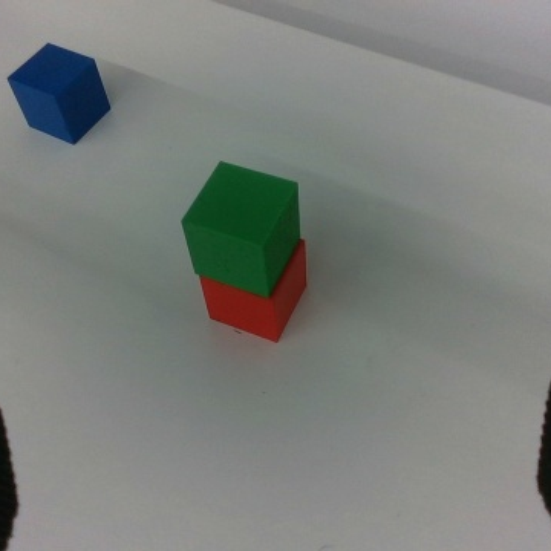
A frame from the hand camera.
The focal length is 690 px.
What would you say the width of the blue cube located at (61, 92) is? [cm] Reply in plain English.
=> The estimated width of the blue cube located at (61, 92) is 7.5 cm.
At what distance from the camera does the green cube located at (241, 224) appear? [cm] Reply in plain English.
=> The range from the camera to the green cube located at (241, 224) is 37.8 cm.
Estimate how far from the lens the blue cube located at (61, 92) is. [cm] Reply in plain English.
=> In camera coordinates, the blue cube located at (61, 92) has a depth of 53.2 cm.
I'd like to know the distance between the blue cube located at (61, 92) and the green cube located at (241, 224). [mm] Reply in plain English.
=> The vector from the blue cube located at (61, 92) to the green cube located at (241, 224) has a length of 236 mm.
